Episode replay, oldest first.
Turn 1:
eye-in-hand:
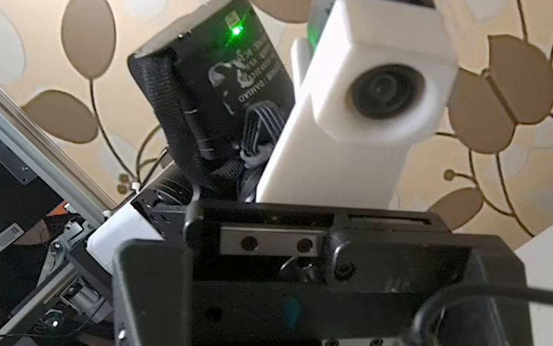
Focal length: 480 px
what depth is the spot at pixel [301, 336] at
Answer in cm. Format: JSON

{"answer_cm": 18.0}

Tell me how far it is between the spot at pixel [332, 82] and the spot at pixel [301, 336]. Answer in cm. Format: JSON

{"answer_cm": 9.2}

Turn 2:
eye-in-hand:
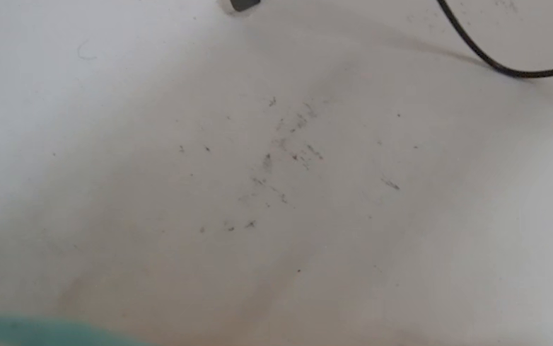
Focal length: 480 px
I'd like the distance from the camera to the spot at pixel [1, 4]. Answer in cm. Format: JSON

{"answer_cm": 24.4}

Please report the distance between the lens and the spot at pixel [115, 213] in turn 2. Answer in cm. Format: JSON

{"answer_cm": 18.4}

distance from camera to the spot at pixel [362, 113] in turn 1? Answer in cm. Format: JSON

{"answer_cm": 14.8}

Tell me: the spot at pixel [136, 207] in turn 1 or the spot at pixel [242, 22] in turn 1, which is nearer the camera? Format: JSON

{"answer": "spot at pixel [242, 22] in turn 1"}

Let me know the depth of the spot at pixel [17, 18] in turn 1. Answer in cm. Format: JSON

{"answer_cm": 70.7}

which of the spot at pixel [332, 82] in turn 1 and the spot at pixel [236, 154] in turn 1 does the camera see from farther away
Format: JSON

{"answer": "spot at pixel [236, 154] in turn 1"}

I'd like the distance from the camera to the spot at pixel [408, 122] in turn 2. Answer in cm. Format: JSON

{"answer_cm": 18.5}

